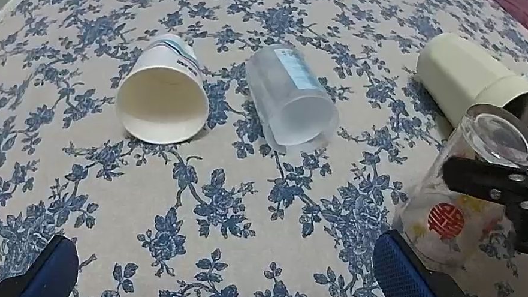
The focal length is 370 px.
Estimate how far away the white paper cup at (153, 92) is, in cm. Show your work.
True span: about 6.7 cm
Opposite edges: (116, 102), (202, 81)
Apparent span = sqrt((202 - 116)^2 + (102 - 81)^2) = 89 px
Distance from the camera = focal length * true span / apparent span = 370 * 6.7 / 89 = 27.9 cm
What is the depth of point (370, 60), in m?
0.399
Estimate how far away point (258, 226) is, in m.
0.239
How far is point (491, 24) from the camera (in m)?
0.531
